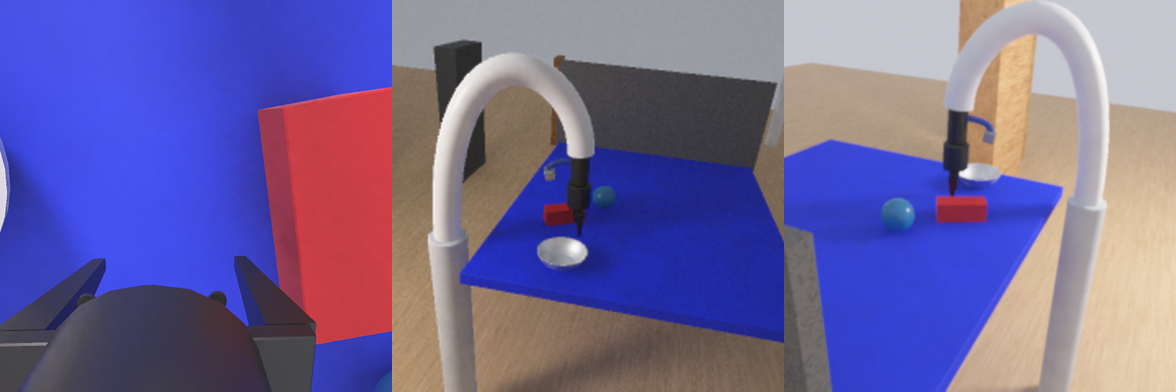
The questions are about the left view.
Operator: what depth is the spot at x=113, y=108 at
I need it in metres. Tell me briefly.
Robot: From the lens, the spot at x=113, y=108 is about 0.148 m away.
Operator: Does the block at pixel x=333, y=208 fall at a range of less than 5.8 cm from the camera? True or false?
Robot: false
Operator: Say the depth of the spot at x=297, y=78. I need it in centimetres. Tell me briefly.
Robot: The distance between the lens and the spot at x=297, y=78 is 14.7 cm.
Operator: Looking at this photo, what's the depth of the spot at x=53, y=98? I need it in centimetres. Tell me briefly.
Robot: From the viewpoint of this photo, the spot at x=53, y=98 is 14.6 cm away.
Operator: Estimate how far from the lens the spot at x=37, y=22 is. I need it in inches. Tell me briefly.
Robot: The spot at x=37, y=22 has a depth from the camera of 5.4 in.
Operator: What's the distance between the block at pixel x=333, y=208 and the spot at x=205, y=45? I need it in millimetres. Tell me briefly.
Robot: The distance of the block at pixel x=333, y=208 from the spot at x=205, y=45 is about 93 mm.
